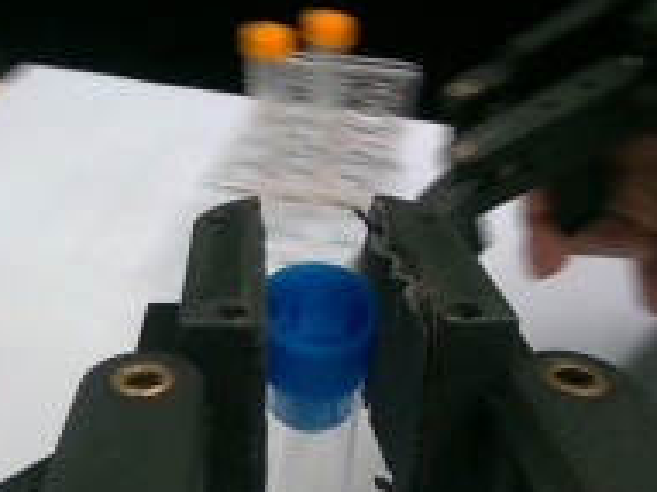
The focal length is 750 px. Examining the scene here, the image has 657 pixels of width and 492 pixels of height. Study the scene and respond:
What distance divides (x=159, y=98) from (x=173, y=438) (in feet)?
1.755

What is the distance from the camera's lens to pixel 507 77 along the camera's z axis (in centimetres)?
20.0

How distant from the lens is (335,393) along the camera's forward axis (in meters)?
0.094

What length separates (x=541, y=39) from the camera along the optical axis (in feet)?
0.655

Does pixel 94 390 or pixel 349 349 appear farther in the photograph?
pixel 349 349

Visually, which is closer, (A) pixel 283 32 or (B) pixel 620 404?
(B) pixel 620 404

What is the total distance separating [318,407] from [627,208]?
0.545 feet

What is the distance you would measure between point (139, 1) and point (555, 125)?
1073mm

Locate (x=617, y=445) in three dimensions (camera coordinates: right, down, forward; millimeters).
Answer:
(24, 17, 66)

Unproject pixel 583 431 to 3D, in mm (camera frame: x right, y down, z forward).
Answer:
(22, 16, 67)

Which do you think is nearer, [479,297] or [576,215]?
[479,297]

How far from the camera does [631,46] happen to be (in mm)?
199

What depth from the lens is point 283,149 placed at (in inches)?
14.72

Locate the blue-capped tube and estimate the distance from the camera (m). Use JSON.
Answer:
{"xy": [318, 393], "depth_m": 0.094}

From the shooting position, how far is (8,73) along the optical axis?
144.8 centimetres

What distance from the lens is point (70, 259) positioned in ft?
1.331

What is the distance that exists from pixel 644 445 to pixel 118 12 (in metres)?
1.226

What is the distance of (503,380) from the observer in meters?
0.079
